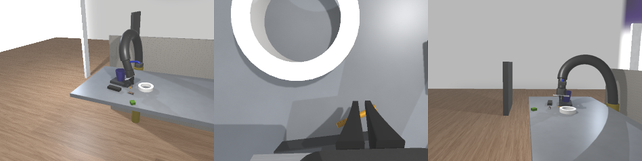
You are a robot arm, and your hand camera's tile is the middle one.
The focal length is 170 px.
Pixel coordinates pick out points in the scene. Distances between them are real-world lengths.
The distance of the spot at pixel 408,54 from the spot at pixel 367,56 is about 4cm.
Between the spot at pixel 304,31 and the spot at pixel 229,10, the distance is 7cm.
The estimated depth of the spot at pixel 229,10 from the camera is 18cm.
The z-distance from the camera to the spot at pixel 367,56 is 16cm.
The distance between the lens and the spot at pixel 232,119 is 19cm.
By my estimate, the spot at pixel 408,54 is 16cm from the camera.
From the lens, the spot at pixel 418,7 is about 15cm away.
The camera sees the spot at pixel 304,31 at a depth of 17cm.
